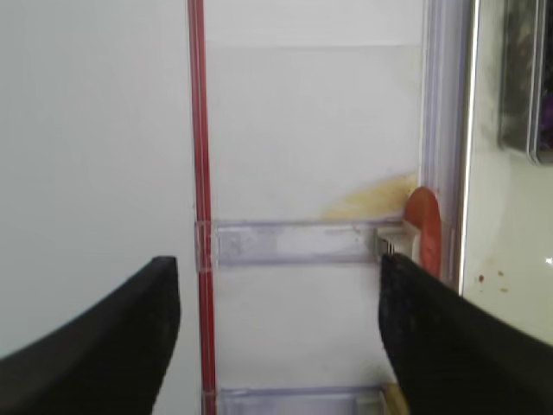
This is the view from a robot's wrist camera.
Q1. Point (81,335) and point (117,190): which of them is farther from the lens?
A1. point (117,190)

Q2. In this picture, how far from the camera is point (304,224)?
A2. 12.5 inches

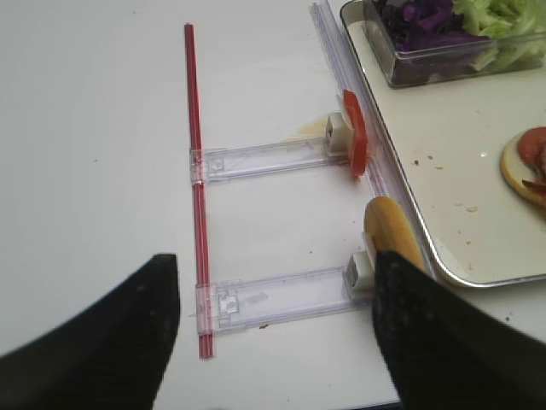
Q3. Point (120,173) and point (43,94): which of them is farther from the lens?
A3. point (43,94)

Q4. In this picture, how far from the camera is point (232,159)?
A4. 16.3 inches

